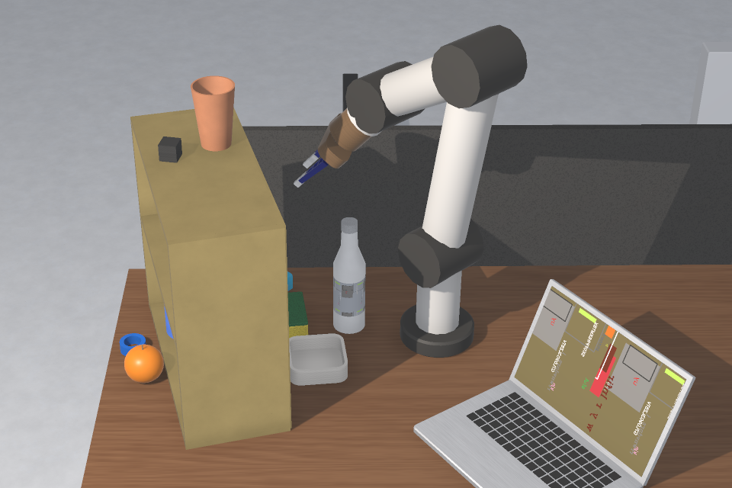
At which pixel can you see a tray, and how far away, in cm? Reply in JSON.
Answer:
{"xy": [317, 359], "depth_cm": 242.1}

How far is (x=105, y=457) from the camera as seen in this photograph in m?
2.201

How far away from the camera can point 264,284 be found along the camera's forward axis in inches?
82.00

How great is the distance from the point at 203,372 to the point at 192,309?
0.417 feet

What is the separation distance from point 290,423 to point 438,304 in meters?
0.353

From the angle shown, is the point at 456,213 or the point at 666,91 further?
the point at 666,91

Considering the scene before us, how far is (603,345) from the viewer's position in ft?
7.249

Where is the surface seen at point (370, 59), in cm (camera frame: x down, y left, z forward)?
(-70.6, -1.6, 505.3)

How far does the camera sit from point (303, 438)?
2.246m

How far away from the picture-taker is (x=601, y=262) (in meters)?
3.054

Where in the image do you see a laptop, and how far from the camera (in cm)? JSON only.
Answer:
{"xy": [566, 407], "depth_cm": 226.4}

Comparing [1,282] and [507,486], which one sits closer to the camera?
[507,486]

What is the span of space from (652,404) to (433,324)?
46.1 centimetres

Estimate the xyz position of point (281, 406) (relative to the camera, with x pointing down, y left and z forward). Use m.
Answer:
(0.274, 0.142, 2.227)

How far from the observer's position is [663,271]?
2678 millimetres

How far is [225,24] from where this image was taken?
5.314m

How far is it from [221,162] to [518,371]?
642 millimetres

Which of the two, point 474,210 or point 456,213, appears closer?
point 456,213

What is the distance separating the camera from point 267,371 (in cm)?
217.8
